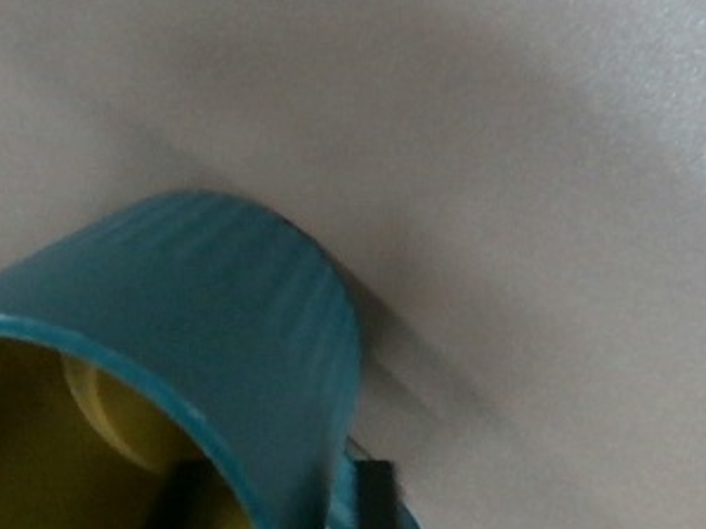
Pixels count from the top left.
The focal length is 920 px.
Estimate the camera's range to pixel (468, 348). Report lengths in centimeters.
20.7 centimeters.
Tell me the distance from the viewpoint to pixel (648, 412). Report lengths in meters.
0.205 meters.
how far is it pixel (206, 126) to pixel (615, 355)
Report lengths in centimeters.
10.3 centimeters.
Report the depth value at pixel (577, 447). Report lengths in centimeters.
21.0 centimeters.
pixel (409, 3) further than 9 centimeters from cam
Yes.
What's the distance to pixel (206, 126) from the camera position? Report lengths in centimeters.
20.2 centimeters.
